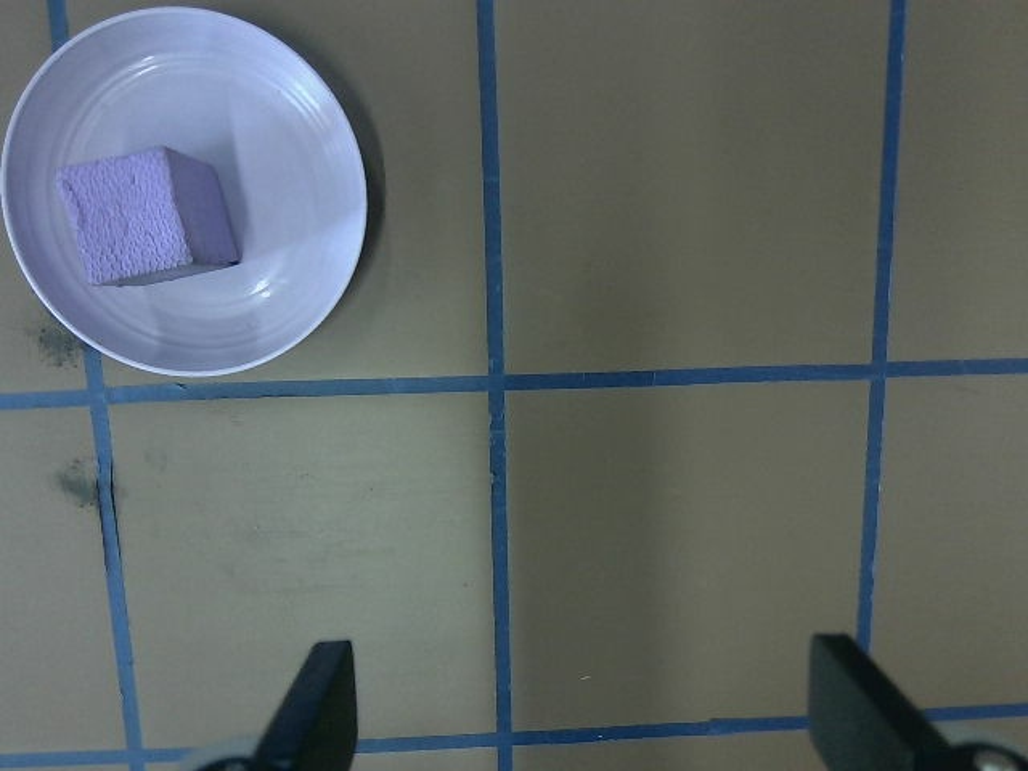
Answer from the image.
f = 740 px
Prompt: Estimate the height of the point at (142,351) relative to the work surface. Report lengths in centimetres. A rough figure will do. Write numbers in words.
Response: two centimetres

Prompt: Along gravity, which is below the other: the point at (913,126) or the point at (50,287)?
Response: the point at (913,126)

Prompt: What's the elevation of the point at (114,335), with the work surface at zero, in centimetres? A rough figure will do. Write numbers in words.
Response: two centimetres

